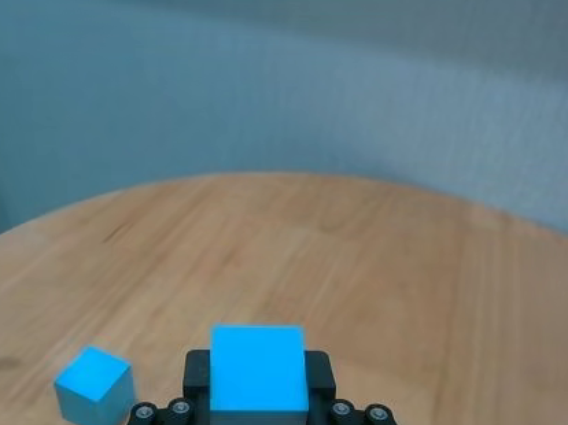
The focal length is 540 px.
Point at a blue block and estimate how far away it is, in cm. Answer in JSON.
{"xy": [258, 395], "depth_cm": 14.9}
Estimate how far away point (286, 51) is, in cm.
55.5
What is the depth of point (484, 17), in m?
0.423
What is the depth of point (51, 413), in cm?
30.2
